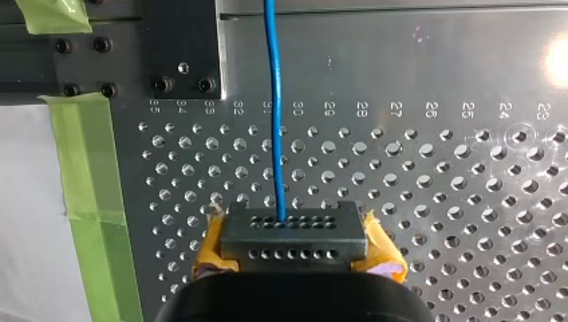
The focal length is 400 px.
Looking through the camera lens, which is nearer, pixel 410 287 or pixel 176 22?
pixel 176 22

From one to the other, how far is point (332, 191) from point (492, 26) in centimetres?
13.1

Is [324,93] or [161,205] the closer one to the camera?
[324,93]

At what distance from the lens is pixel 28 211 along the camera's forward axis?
0.328 meters

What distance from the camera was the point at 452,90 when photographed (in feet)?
0.766

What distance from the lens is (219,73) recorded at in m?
0.254

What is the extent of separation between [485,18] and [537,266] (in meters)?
0.156

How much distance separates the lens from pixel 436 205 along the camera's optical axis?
257mm

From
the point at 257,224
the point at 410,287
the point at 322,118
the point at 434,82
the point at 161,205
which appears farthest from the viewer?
the point at 161,205

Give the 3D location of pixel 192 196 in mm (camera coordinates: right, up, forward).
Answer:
(-68, -18, 294)

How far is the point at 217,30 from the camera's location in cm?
24.7

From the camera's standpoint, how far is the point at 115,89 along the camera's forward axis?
27.6 cm

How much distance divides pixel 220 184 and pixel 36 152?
0.147 m

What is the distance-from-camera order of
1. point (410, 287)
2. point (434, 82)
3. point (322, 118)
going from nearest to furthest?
point (434, 82) < point (322, 118) < point (410, 287)

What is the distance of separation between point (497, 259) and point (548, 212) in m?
0.042

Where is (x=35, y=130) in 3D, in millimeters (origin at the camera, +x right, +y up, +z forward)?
(-187, 31, 302)

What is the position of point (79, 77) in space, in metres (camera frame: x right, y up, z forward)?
(-0.142, 0.066, 0.280)

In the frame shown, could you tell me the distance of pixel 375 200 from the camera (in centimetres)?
26.4

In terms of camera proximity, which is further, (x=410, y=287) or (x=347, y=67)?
(x=410, y=287)

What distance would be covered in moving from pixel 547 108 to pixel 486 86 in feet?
0.114

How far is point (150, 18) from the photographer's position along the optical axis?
255 millimetres

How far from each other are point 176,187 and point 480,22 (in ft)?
0.718

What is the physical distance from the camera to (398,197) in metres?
0.260
